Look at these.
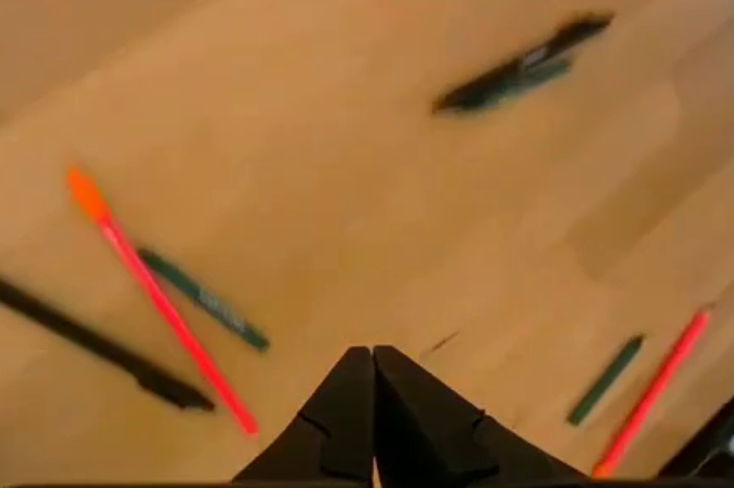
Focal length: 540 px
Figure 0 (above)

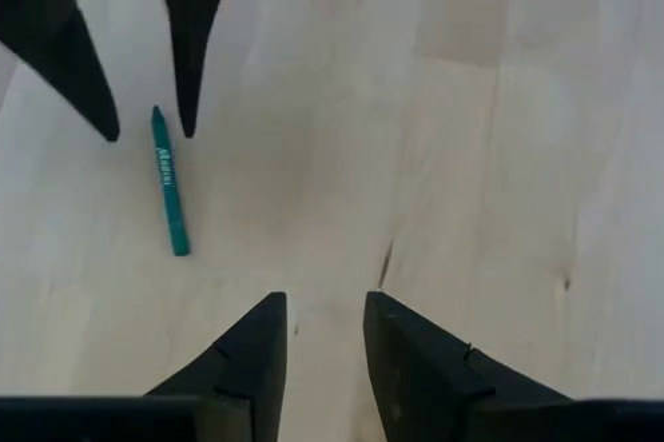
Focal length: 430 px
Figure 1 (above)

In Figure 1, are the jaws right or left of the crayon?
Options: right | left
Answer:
right
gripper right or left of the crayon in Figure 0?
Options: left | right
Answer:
left
